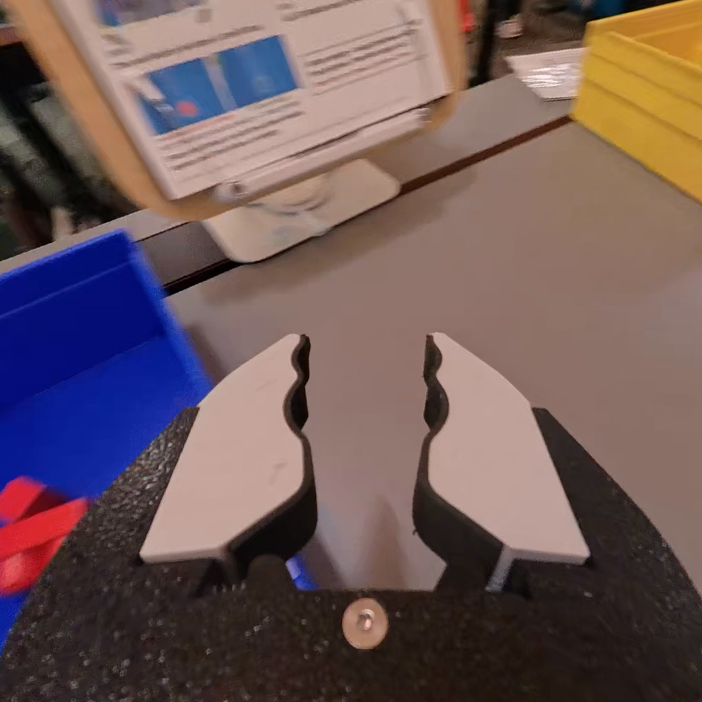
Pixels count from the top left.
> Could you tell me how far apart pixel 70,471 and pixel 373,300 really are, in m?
0.290 metres
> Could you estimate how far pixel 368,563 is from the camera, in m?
0.236 metres
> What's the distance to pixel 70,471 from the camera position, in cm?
29.5 centimetres
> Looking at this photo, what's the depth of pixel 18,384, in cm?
32.9 centimetres
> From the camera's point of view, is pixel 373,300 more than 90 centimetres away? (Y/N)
N
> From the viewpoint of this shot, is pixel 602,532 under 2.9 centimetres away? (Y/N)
N
